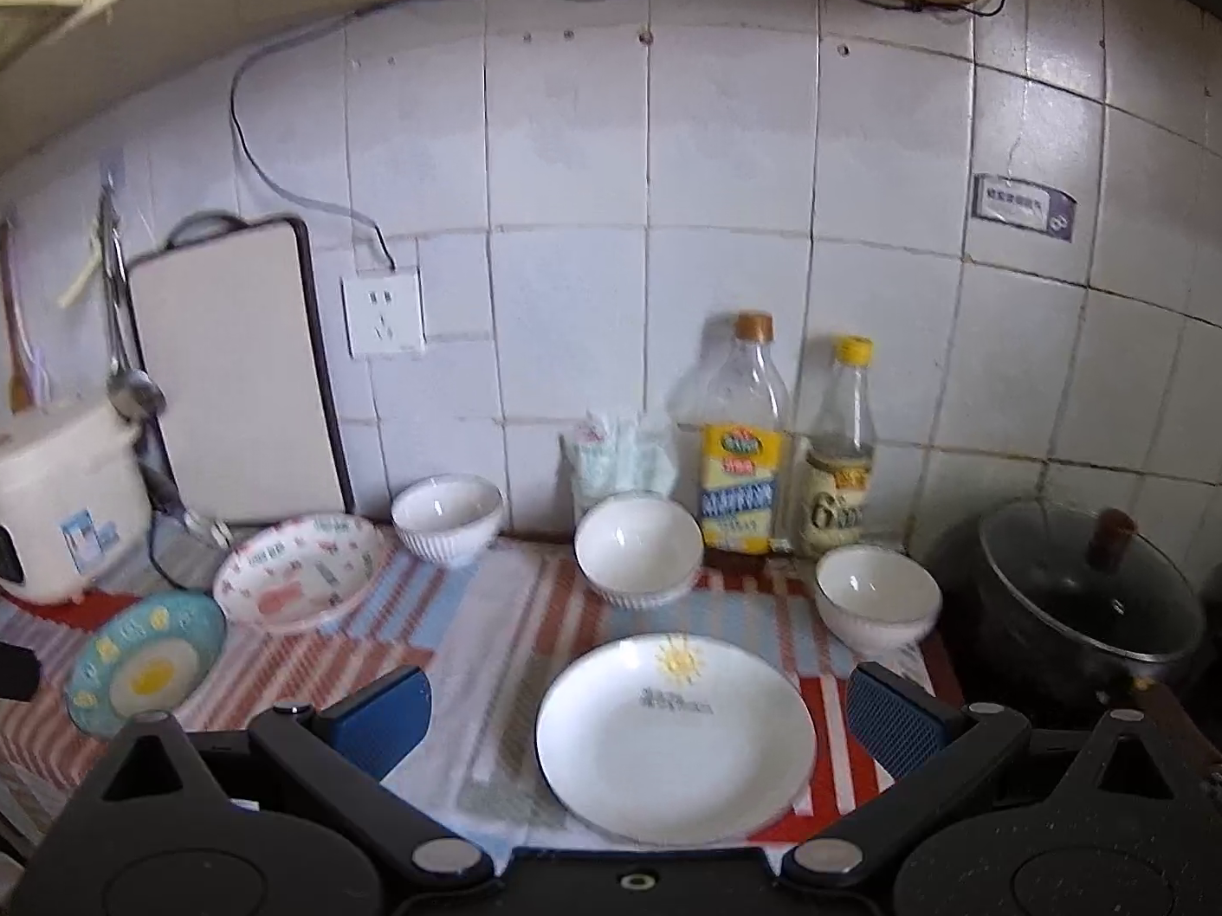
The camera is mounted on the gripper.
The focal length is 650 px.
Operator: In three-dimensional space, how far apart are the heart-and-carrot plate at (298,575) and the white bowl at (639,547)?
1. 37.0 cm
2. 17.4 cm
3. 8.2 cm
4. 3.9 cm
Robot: 1. 37.0 cm
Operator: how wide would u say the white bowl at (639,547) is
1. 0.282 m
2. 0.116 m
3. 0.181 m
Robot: 2. 0.116 m
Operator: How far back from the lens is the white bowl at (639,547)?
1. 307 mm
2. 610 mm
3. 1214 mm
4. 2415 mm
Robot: 2. 610 mm
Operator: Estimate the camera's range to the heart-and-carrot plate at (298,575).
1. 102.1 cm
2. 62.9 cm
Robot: 2. 62.9 cm
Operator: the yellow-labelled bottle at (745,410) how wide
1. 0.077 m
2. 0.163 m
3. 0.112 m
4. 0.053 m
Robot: 1. 0.077 m
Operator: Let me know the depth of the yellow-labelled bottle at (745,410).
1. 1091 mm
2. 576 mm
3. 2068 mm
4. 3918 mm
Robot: 2. 576 mm
